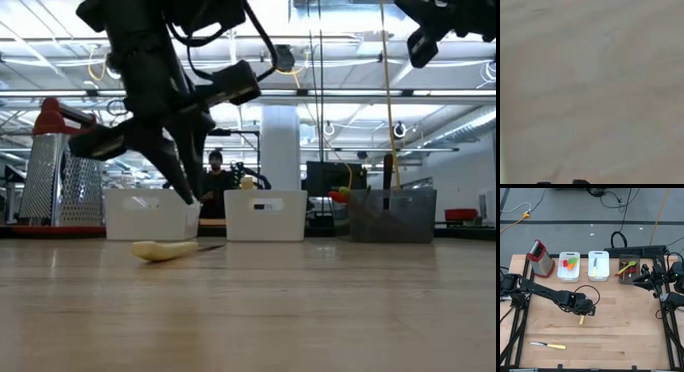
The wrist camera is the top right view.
spatial distance the surface at x=525, y=66 to the surface at x=509, y=149	3cm
range to the surface at x=582, y=26	16cm
the surface at x=610, y=118 distance from lens	17cm
the surface at x=510, y=166 depth (from camera)	15cm
the surface at x=571, y=47 distance from lens	16cm
